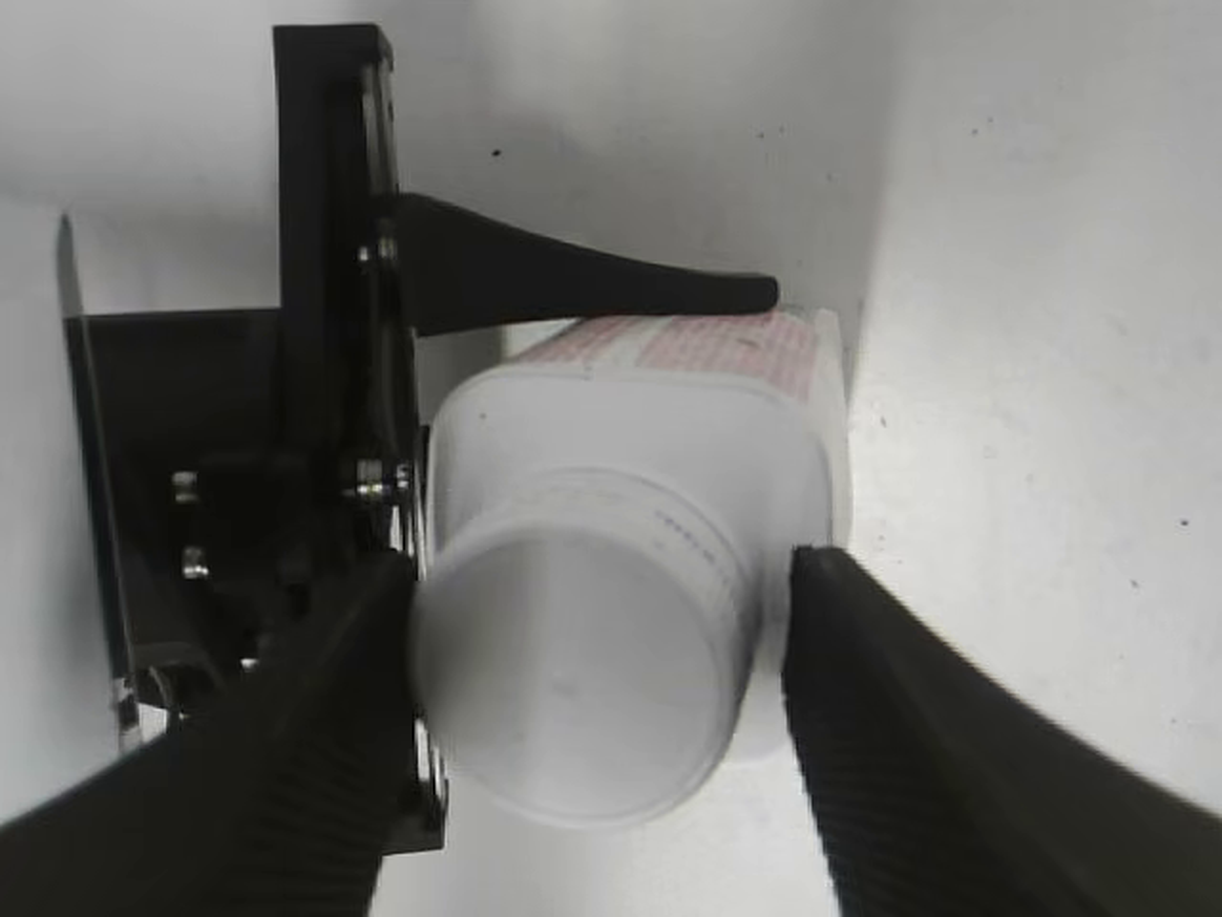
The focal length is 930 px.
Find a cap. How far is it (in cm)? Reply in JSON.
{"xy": [583, 660], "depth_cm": 9.3}
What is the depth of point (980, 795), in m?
0.069
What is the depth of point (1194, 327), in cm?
18.6
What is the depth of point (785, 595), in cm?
11.2
